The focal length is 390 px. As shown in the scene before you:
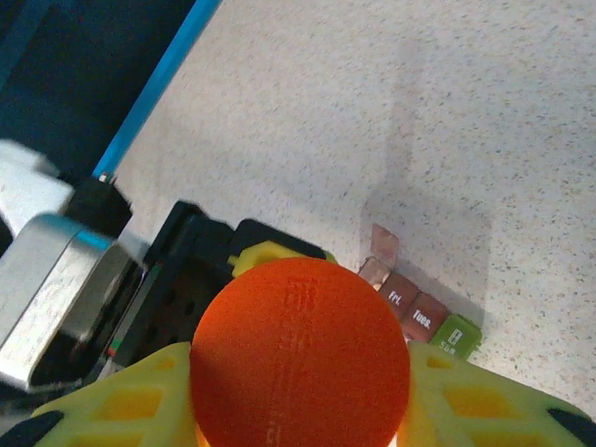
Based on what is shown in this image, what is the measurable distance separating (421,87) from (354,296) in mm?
374

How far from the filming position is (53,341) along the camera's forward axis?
0.305 ft

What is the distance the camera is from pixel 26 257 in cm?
9.7

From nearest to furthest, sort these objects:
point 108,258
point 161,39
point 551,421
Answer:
point 551,421 → point 108,258 → point 161,39

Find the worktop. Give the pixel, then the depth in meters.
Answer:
[373, 105], 0.422 meters

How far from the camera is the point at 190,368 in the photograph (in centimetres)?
7.7

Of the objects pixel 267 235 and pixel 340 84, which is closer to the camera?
pixel 267 235

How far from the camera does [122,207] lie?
0.412 feet

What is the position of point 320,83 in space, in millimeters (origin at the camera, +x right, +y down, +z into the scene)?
(27, -171, 470)

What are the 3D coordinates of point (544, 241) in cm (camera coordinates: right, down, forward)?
(19.8, 1.5, 30.6)

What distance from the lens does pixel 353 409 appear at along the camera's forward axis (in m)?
0.072

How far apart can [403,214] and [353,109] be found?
0.141 meters

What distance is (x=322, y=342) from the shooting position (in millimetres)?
77

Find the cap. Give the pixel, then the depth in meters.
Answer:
(300, 365), 0.075 meters

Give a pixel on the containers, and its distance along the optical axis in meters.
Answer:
[422,311], 0.313 meters

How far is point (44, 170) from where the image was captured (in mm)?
118

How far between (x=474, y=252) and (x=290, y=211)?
19.7 cm

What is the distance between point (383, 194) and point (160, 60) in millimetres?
517

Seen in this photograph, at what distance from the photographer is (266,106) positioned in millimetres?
504
